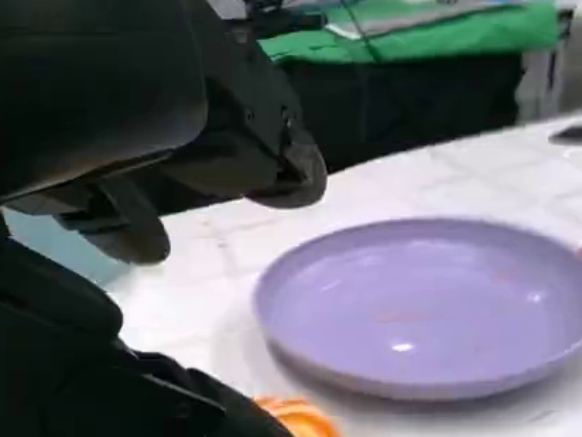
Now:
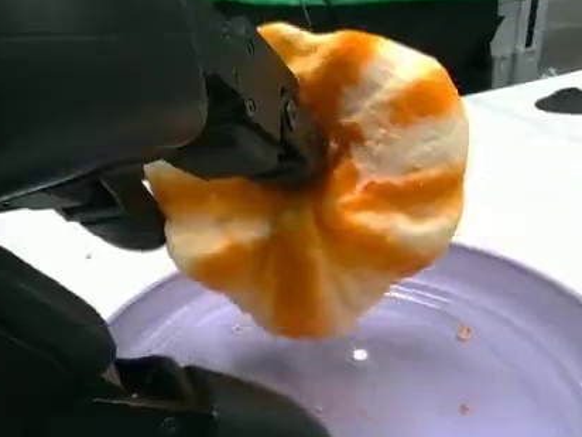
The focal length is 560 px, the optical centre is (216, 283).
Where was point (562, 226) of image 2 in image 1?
[563, 219]
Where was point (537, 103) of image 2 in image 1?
[550, 138]
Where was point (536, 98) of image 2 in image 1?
[549, 134]
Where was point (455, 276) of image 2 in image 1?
[485, 242]
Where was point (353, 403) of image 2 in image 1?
[423, 311]
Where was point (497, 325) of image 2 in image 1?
[513, 268]
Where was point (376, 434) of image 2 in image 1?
[438, 325]
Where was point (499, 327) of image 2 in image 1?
[514, 269]
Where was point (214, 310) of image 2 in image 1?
[327, 264]
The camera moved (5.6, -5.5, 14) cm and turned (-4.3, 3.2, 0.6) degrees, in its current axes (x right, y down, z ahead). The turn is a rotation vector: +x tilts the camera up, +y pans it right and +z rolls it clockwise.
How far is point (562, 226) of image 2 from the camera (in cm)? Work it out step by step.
Same point in image 1: (563, 219)
Lens distortion: small
Corrected for the turn = (563, 219) rotated by (4.3, -3.2, -0.6) degrees = (524, 175)
Parallax in y = 175 - 226 = -51 px
Pixels from centre = 175 - 283 = -108 px
Depth = (focal length · move down - pixels from centre · move ahead) / parallax = (560 · (-5.5) - (-108) · 14) / (-51) = (-3080 - (-1512)) / (-51) = -1568 / (-51) = 30.7 cm
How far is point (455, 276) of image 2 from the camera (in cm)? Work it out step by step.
Same point in image 1: (485, 242)
Lens distortion: small
Corrected for the turn = (485, 242) rotated by (4.3, -3.2, -0.6) degrees = (449, 198)
Parallax in y = 198 - 276 = -78 px
Pixels from centre = 198 - 283 = -85 px
Depth = (focal length · move down - pixels from centre · move ahead) / parallax = (560 · (-5.5) - (-85) · 14) / (-78) = (-3080 - (-1190)) / (-78) = -1890 / (-78) = 24.2 cm
